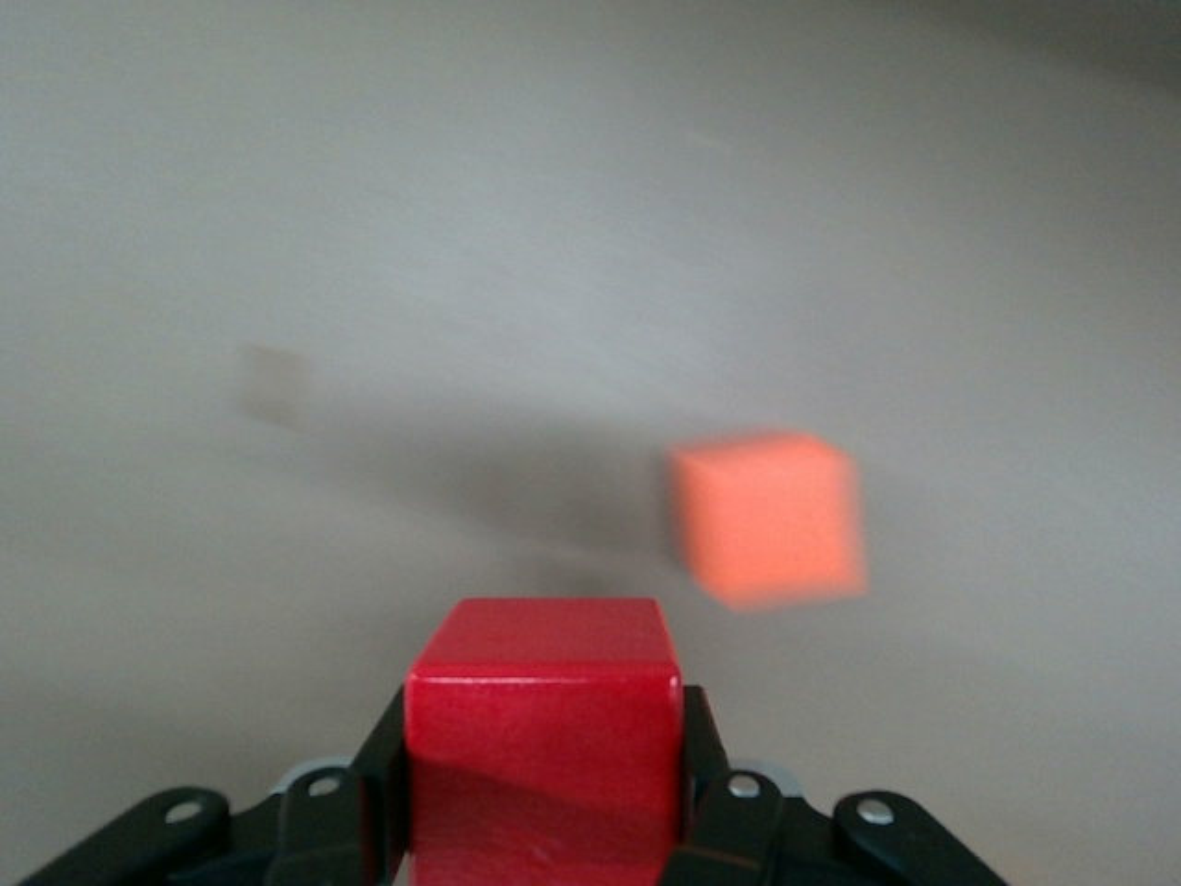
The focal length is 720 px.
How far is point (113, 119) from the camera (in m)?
0.256
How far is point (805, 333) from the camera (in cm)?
27.8
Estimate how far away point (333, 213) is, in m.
0.264
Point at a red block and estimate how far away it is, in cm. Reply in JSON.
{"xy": [543, 702], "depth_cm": 12.4}
